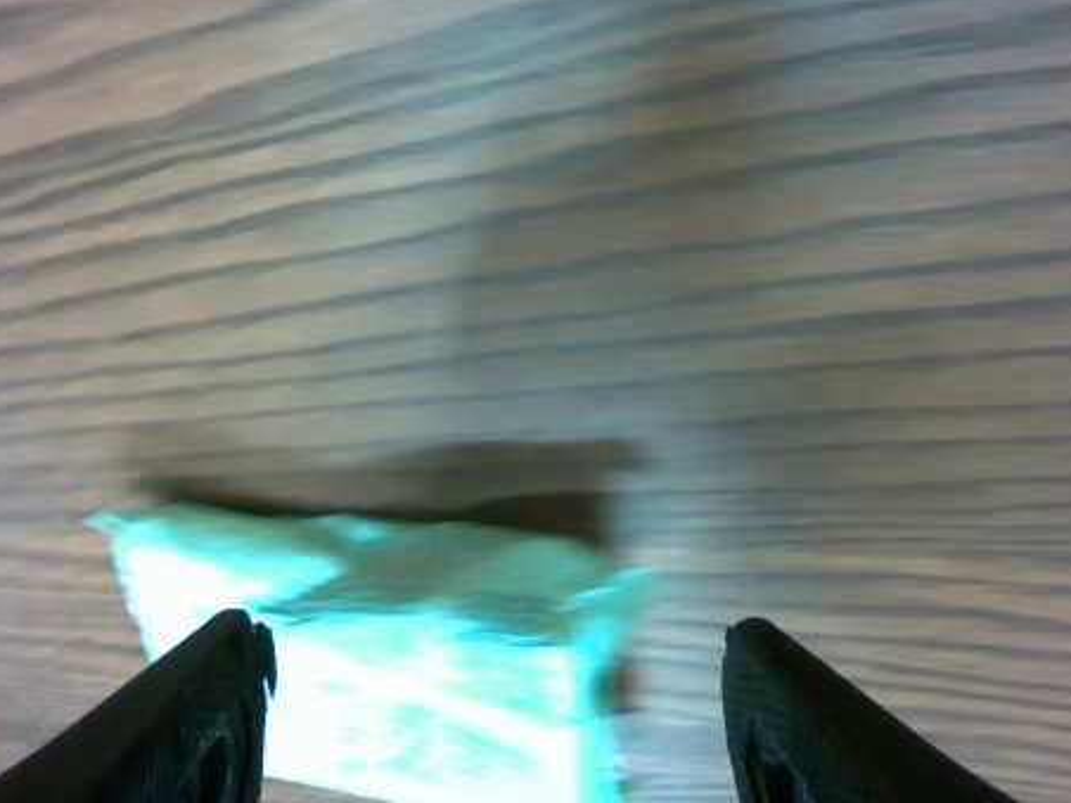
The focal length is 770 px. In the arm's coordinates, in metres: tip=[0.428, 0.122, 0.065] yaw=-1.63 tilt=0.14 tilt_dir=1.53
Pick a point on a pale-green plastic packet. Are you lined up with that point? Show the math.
Pale-green plastic packet: pixel (453, 624)
Where the gripper would land: (561, 401)
Gap right in the picture ≈ -0.017 m
Gap up in the picture ≈ -0.033 m
Picture right, in the arm's axes = (cos(yaw), sin(yaw)) = (cos(-1.63), sin(-1.63)) = (-0.059, -0.998)
Picture up, in the arm's axes = (-sin(yaw), cos(yaw)) = (0.998, -0.059)
Move = gap right * picture right + gap up * picture up = -0.017 * (-0.059, -0.998) + (-0.033) * (0.998, -0.059) = (-0.032, 0.019) m
Target = tip + move = (0.428, 0.122) + (-0.032, 0.019) = (0.396, 0.141) m
Length of the move = sqrt((-0.032)^2 + 0.019^2) = 0.037 m
Lined up (within 0.02 m)? 0.037 >= 0.02, so no
